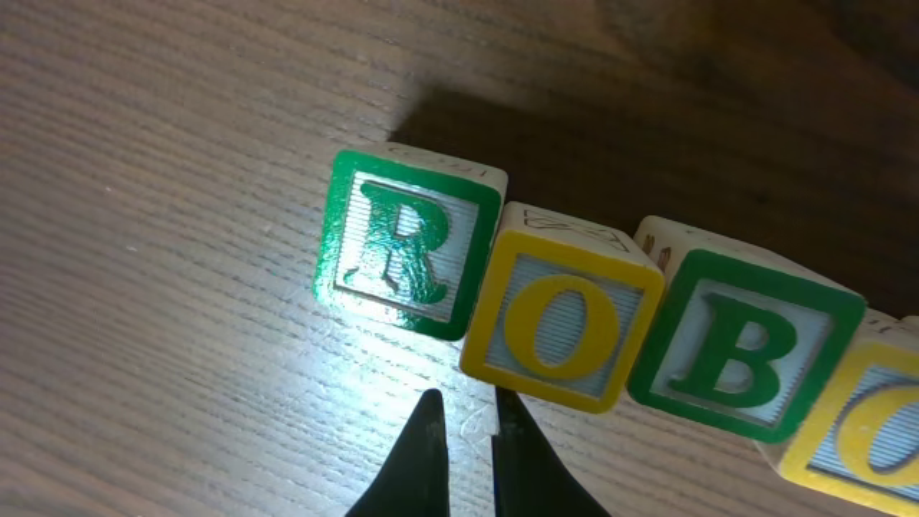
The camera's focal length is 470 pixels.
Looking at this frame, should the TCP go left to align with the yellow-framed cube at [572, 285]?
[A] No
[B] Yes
[A]
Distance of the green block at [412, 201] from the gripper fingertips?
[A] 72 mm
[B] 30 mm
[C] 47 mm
[C]
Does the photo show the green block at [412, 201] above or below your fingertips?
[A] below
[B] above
[B]
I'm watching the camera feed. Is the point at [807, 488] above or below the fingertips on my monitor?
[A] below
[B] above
[A]
